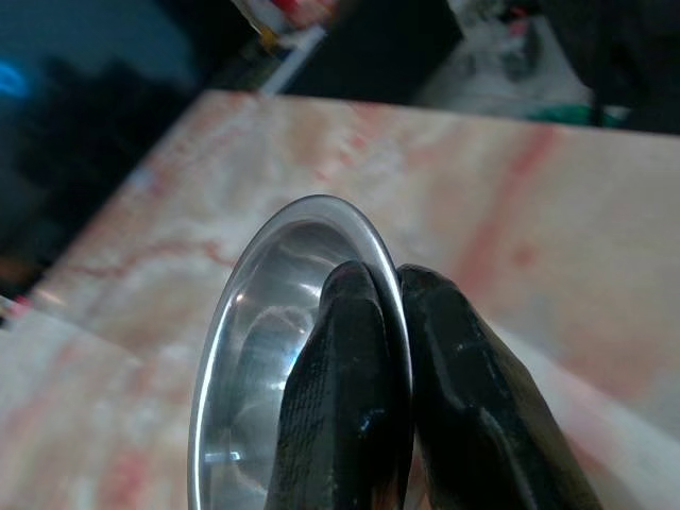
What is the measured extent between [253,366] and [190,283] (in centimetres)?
25.6

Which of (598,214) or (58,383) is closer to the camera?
(598,214)

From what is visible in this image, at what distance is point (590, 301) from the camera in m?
0.170

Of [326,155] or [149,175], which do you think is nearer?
[326,155]

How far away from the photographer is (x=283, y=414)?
0.066 m

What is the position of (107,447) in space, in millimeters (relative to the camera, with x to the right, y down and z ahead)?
(-177, 152, 332)

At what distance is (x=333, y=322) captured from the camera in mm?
70

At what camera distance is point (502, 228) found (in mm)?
217

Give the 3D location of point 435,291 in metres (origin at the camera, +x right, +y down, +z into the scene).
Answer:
(0.018, 0.007, 0.077)

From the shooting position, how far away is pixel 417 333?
0.071 metres

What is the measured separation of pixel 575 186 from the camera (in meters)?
0.205

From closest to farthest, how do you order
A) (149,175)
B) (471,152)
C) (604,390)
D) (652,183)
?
(604,390), (652,183), (471,152), (149,175)

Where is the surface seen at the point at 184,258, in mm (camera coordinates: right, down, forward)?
(-157, 6, 445)

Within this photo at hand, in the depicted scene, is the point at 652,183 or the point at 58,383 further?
the point at 58,383

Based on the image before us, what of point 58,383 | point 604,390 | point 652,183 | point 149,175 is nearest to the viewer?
point 604,390

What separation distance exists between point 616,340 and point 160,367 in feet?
1.053

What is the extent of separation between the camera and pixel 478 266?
213 millimetres

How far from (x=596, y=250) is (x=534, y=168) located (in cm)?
6.3

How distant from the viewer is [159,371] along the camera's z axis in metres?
0.348

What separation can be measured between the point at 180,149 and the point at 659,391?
2.428 ft

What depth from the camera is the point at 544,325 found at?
0.579ft

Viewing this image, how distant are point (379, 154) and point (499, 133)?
9.4 cm
